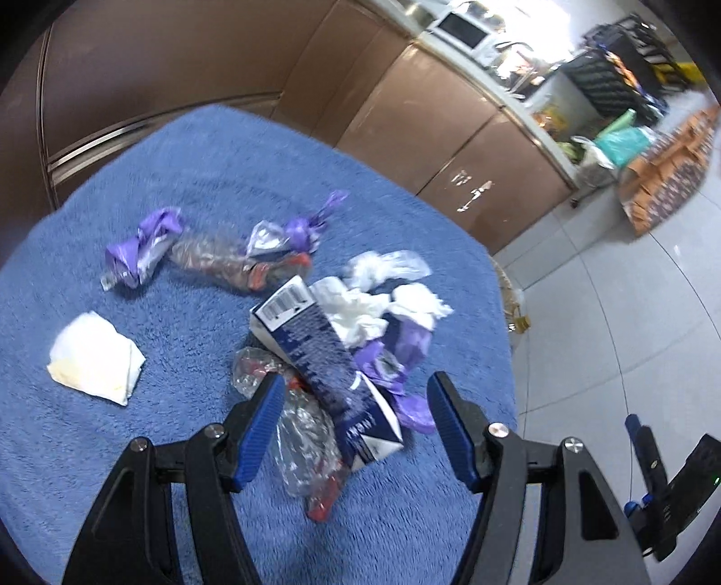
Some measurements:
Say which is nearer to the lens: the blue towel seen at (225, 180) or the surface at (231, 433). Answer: the surface at (231, 433)
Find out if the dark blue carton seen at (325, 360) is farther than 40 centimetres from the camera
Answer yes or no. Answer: no
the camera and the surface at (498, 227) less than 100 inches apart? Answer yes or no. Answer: yes
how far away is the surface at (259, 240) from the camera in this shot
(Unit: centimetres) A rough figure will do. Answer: approximately 22 centimetres
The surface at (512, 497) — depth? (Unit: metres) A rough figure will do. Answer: approximately 0.05 metres
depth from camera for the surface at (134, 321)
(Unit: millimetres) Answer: approximately 151 millimetres
